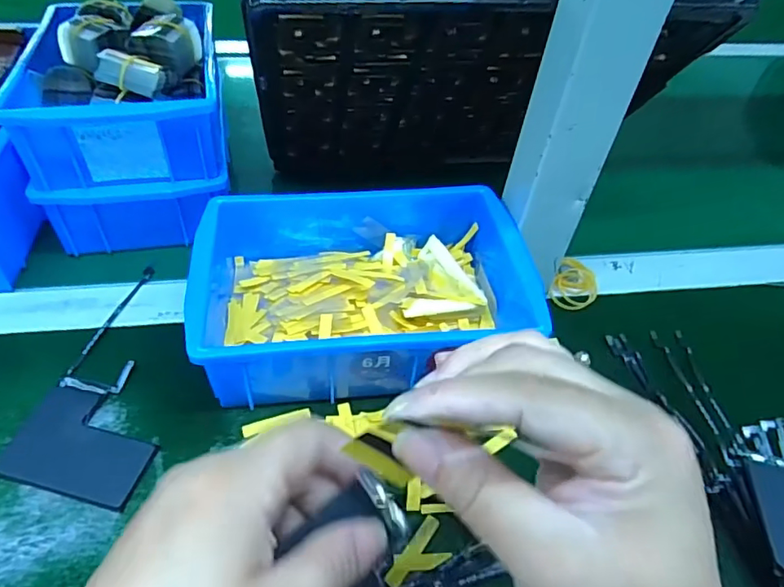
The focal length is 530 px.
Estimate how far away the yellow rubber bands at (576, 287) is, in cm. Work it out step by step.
Opposite edges: (573, 257), (573, 311)
Physical size ~ 4.1 cm
Size in pixels = 311 - 257 = 54 px
Depth = focal length * physical size / size in pixels = 530 * 4.1 / 54 = 40.2 cm
